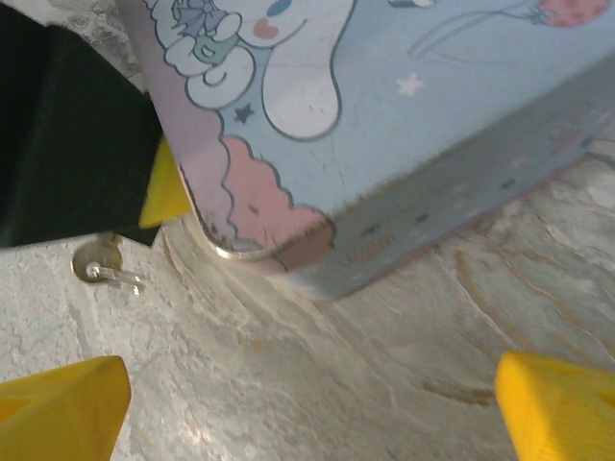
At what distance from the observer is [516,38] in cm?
8.2

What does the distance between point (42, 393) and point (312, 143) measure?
0.247 ft

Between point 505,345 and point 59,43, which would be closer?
point 59,43

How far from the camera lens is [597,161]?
13.9cm

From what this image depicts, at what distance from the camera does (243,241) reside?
0.084 m

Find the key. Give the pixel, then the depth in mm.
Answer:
[99,265], 136 mm

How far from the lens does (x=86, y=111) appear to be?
3.92 inches

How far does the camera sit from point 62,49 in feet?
0.308

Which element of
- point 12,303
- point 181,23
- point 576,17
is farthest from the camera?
point 12,303

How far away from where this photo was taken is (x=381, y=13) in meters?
0.095

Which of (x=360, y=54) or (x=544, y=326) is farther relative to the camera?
(x=544, y=326)

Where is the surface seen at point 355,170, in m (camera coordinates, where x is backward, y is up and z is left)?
(-0.082, 0.013, -0.010)

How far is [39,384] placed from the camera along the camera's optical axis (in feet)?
0.249

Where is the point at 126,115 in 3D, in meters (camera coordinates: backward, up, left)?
(-0.107, 0.033, 0.052)

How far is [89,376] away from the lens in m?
0.080

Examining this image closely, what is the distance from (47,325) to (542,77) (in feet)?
0.734

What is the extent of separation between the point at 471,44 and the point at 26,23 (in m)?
0.108

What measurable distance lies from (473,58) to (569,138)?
0.167 ft
